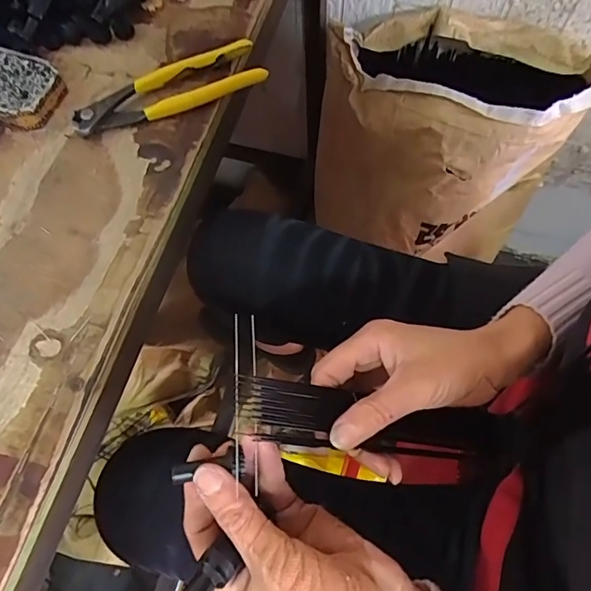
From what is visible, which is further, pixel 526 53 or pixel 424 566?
pixel 526 53

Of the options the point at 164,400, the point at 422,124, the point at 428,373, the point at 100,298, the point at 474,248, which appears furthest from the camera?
the point at 474,248

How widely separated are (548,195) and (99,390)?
36.21 inches

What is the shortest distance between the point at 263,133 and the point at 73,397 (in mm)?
771

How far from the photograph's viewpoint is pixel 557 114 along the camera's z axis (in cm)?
53.0

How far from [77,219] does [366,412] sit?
0.268 meters

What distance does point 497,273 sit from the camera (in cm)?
46.9

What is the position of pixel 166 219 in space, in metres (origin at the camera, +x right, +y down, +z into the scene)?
(-0.101, -0.059, 0.365)

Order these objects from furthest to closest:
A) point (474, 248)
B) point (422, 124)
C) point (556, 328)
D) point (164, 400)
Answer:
point (474, 248)
point (164, 400)
point (422, 124)
point (556, 328)

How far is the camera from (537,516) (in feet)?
1.178

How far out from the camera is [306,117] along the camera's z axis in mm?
898

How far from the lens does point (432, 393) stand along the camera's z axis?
0.896 ft

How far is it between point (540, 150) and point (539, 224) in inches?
18.98

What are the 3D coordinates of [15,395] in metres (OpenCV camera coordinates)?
(-0.190, 0.068, 0.317)

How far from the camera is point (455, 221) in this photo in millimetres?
697

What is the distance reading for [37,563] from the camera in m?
0.301

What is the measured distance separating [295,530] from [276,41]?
0.730m

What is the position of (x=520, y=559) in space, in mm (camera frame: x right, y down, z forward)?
(170, 200, 354)

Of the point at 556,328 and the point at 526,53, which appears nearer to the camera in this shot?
the point at 556,328

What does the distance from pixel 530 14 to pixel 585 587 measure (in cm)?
66.4

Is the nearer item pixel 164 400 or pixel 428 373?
pixel 428 373

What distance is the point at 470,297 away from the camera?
1.420ft

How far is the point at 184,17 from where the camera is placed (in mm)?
437
